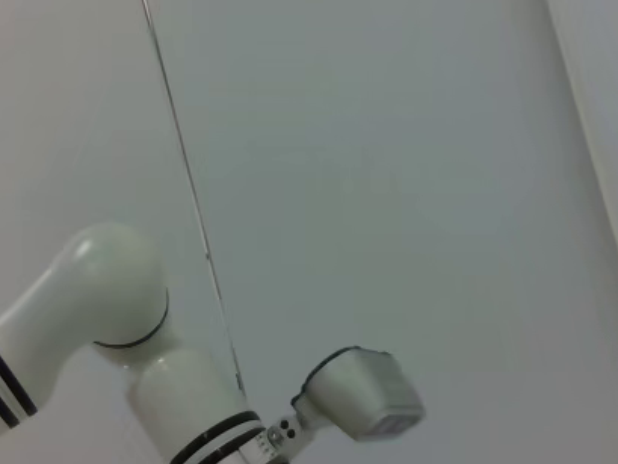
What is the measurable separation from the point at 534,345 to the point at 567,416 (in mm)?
77

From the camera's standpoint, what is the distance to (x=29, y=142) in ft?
2.858

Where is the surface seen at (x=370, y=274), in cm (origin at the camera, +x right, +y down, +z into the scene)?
(6.0, 4.1, 88.8)

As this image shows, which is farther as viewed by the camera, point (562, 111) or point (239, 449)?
point (562, 111)

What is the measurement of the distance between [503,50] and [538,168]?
12.4 centimetres

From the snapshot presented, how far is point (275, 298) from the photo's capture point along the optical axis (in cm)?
87.3

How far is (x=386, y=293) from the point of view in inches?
34.97

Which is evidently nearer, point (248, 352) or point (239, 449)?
point (239, 449)

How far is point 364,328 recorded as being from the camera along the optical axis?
882 millimetres

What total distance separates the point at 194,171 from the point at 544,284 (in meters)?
0.364

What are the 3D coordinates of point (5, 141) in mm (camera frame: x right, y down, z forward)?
(-285, -85, 869)

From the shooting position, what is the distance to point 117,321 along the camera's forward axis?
54.9 cm

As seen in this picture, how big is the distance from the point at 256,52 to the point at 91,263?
416 mm

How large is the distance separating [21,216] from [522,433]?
0.522 m

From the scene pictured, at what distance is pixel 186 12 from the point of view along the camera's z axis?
0.896 meters

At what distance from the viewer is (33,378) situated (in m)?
0.535

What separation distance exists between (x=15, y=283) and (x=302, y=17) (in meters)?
0.376

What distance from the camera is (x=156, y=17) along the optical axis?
0.893m

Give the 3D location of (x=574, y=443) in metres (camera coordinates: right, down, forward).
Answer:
(0.261, 0.208, 0.898)

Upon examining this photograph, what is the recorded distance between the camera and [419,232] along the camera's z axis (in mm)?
900

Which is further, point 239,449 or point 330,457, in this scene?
point 330,457
